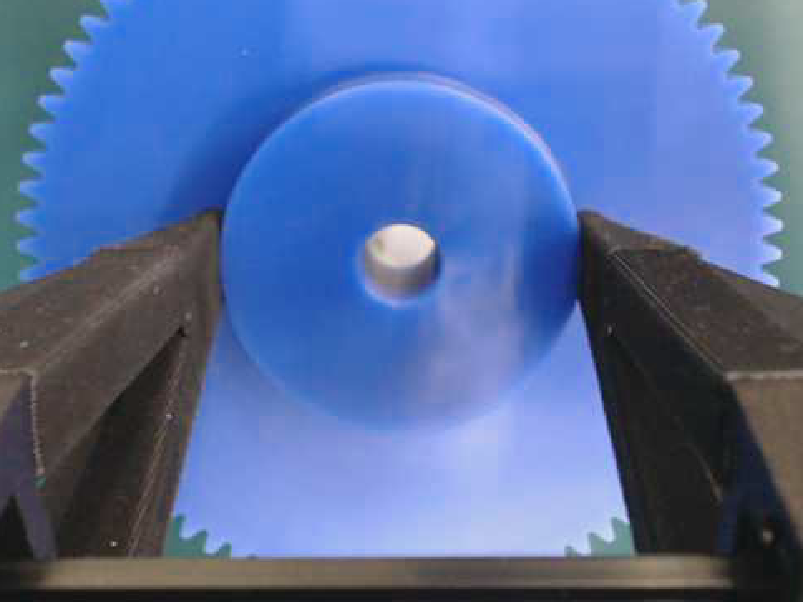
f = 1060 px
**Question:** Please report the distance between the lens and the hub. [metres]
**Answer:** 0.158 meters

**Question:** Looking at the picture, what's the actual width of the hub? [metres]
**Answer:** 0.052 meters

